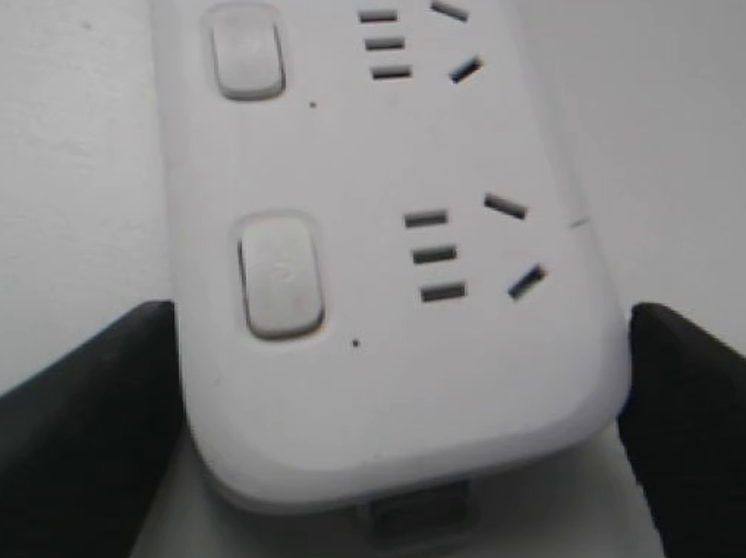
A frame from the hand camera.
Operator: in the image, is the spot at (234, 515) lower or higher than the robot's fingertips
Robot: The spot at (234, 515) is lower in the image.
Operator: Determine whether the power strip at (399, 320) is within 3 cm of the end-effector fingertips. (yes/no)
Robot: yes
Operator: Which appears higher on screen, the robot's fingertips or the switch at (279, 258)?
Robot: In the photo, the switch at (279, 258) appears higher than the robot's fingertips.
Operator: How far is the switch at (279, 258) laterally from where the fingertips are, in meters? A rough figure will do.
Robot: 0.02 m to the left, roughly.
